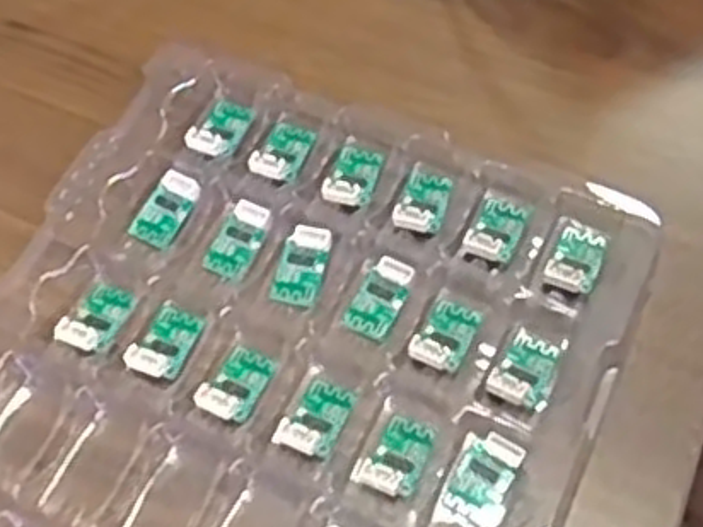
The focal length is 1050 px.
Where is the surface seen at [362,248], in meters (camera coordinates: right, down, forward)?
(0.004, -0.006, 0.384)

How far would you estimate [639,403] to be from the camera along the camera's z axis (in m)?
0.363

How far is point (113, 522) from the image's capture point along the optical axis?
35.7 cm

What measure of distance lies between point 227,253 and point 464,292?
89mm

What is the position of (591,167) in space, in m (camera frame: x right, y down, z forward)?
(0.094, -0.038, 0.407)

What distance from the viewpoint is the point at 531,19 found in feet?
1.448

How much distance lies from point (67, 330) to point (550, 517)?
17.8 cm

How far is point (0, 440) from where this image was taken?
0.372 meters

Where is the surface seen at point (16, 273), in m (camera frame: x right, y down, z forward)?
(-0.126, 0.003, 0.402)

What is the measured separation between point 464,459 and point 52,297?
158mm

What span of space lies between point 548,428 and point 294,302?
0.100m

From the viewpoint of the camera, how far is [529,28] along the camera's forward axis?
1.440 ft

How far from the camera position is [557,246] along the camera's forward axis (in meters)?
0.378

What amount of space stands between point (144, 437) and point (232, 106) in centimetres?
13.5

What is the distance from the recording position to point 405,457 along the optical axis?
355 millimetres

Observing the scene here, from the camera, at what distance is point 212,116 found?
421 mm

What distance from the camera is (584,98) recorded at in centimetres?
41.9

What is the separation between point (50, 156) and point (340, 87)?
0.396 feet
